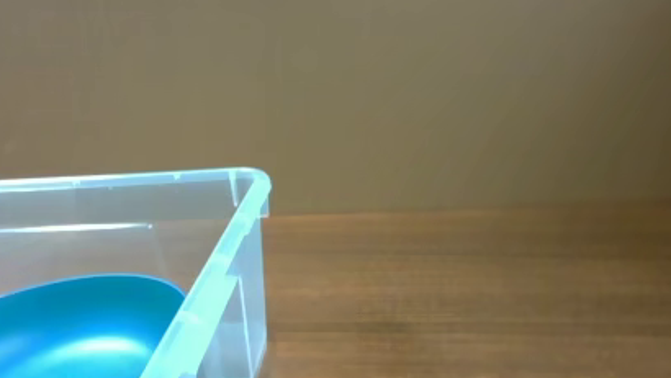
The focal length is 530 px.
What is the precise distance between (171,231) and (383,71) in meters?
0.287

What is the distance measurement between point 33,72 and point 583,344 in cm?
61.1

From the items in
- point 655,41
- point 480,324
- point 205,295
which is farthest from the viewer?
point 655,41

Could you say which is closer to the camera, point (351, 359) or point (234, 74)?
point (351, 359)

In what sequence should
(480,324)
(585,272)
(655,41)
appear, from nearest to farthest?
(480,324), (585,272), (655,41)

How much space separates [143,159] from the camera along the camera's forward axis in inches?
24.88

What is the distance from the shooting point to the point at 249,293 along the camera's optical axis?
34.6 centimetres

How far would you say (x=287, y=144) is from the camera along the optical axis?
610mm

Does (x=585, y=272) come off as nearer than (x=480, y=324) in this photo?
No

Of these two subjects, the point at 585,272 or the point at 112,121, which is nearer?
the point at 585,272

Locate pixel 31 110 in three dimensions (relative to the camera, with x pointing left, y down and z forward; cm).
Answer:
(34.5, -8.9, 61.7)

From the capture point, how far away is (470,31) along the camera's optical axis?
1.796ft

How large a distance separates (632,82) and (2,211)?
0.601 m

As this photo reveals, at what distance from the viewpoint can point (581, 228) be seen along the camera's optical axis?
553 millimetres

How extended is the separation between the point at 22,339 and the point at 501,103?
0.489 meters

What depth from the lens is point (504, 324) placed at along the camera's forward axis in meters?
0.412

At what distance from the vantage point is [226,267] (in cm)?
26.7

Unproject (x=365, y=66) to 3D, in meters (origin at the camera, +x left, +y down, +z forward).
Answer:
(-0.033, -0.129, 0.570)

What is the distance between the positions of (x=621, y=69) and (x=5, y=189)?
1.902ft

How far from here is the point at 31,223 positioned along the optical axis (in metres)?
0.413

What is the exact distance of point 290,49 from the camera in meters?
0.569

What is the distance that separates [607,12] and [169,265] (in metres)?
0.479

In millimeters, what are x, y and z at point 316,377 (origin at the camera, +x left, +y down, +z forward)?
(13, 136, 375)
